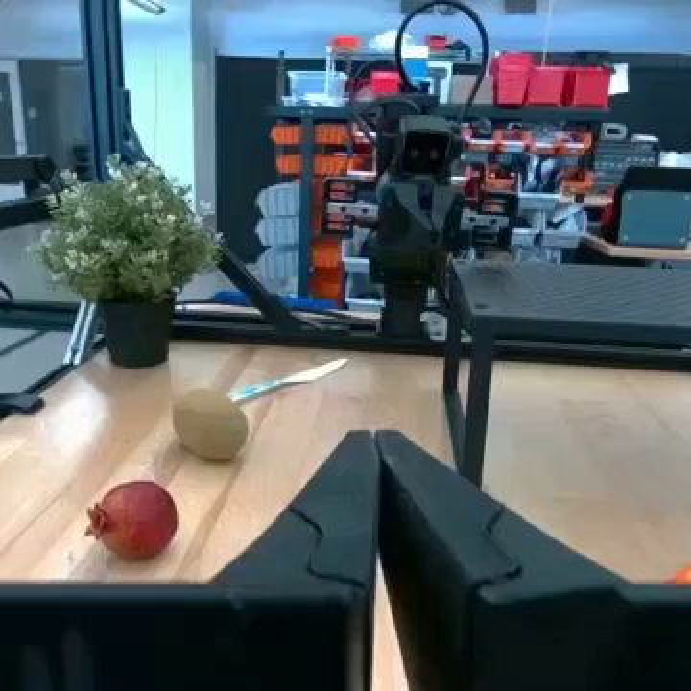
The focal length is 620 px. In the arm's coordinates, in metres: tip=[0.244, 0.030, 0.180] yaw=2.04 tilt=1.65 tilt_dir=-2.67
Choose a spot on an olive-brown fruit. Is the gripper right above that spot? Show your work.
Olive-brown fruit: at (206, 419)
Where the gripper would land: below the image
Gap right in the image: about -0.089 m
Gap up in the image: about 0.351 m
Image right, in the arm's axes = (cos(yaw), sin(yaw)) = (cos(2.04), sin(2.04)) = (-0.452, 0.892)
Image up, in the arm's axes = (-sin(yaw), cos(yaw)) = (-0.892, -0.452)
Move = gap right * image right + gap up * image up = -0.089 * (-0.452, 0.892) + 0.351 * (-0.892, -0.452) = (-0.273, -0.238) m
Goal = tip + move = (0.244, 0.030) + (-0.273, -0.238) = (-0.029, -0.208) m
Length of the move = sqrt((-0.273)^2 + (-0.238)^2) = 0.362 m
Lined up (within 0.02 m)? 0.362 >= 0.02, so no
